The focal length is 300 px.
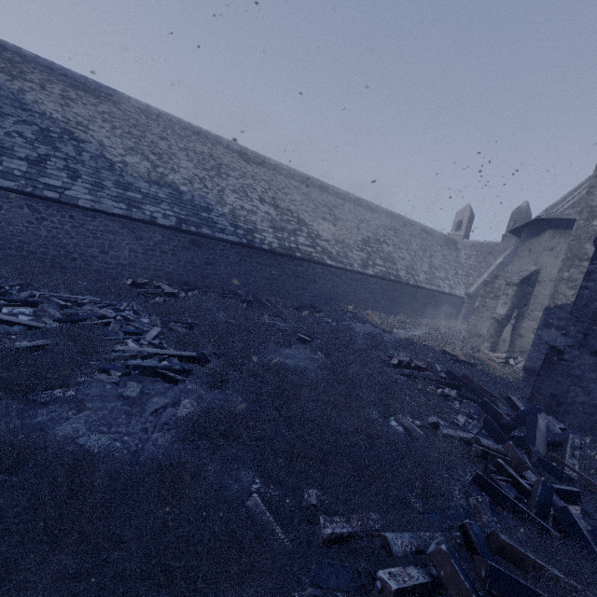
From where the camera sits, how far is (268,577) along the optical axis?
2.47 metres

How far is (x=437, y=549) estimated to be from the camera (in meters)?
2.58

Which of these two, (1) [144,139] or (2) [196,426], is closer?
(2) [196,426]

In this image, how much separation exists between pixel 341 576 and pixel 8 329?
7.10 meters

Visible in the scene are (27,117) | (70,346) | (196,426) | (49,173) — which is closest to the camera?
(196,426)

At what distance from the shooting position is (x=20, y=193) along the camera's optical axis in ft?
32.9

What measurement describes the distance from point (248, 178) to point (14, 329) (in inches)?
582

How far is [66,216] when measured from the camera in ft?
35.8

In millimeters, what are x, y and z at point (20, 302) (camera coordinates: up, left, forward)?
(-102, 6762, 7273)

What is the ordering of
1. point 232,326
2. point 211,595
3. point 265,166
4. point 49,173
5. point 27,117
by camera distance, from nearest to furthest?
point 211,595, point 232,326, point 49,173, point 27,117, point 265,166

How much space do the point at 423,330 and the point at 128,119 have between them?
20857 millimetres

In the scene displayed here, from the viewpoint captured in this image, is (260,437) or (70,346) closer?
(260,437)

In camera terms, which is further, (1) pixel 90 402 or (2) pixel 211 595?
(1) pixel 90 402

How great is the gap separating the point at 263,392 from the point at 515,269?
1753 centimetres

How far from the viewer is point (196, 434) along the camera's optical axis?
4129 millimetres

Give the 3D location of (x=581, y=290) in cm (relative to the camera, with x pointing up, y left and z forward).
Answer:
(20, -706, 745)

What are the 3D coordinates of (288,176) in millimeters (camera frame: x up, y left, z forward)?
(8736, 703, 21422)

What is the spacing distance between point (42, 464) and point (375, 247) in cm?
2149

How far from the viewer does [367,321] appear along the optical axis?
677 inches

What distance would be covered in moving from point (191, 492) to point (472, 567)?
9.09ft

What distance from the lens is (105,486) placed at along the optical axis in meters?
2.72

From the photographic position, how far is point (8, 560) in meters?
2.04

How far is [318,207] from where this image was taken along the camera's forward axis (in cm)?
2109
